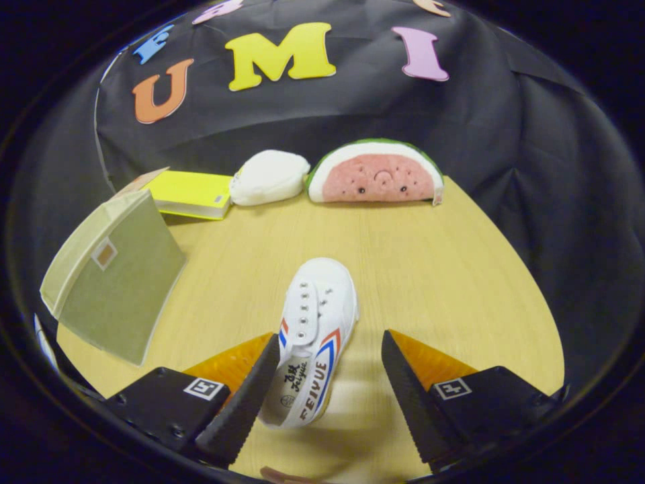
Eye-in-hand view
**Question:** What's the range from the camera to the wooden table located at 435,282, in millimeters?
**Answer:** 276 millimeters

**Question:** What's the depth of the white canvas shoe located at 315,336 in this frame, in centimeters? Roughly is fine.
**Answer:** 18 centimeters

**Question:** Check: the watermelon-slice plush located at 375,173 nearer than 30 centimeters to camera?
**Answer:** no

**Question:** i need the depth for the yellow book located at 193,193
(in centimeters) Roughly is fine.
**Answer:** 46 centimeters

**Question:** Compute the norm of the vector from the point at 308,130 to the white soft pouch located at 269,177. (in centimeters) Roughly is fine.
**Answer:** 33 centimeters

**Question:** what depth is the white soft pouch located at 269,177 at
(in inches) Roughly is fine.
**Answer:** 17 inches

